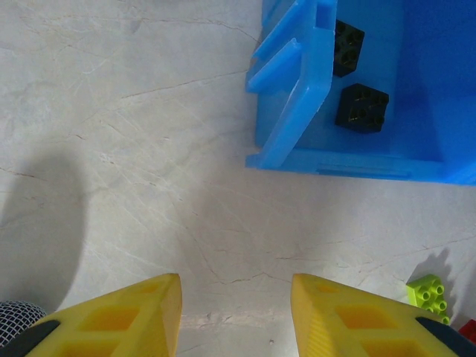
how much do we translate the arm in the plane at right angles to the fingers to target the bin @ (x=297, y=111)
(Unit: inches) Answer: right: 1.1 inches and up: 1.6 inches
Tool tip moves 5 inches along its heading. Still short of the bin @ (x=297, y=111) afterwards? Answer: no
